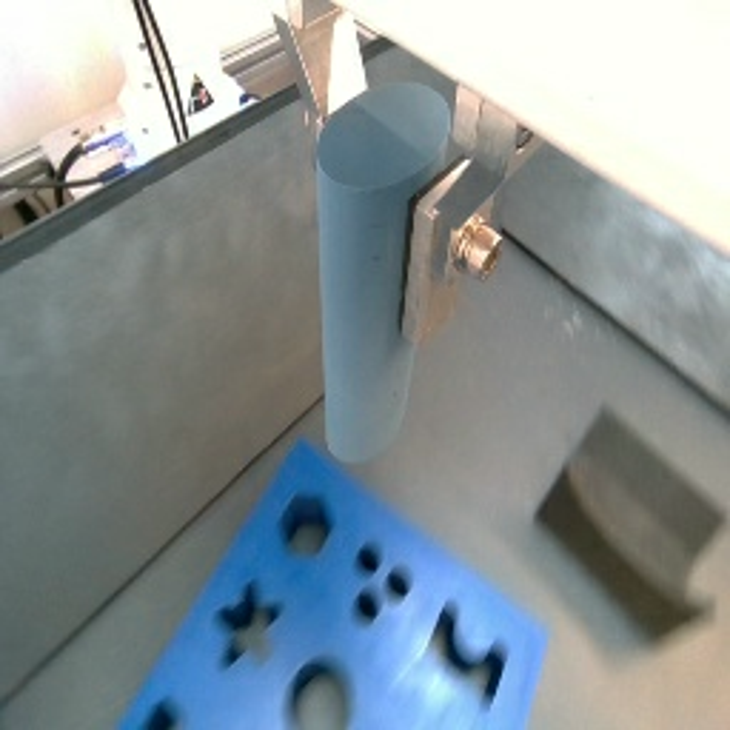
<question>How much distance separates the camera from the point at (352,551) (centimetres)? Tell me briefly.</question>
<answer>Roughly 34.9 centimeters.</answer>
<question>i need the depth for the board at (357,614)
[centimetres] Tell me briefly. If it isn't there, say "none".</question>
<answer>The camera is 33.5 centimeters from the board at (357,614).</answer>
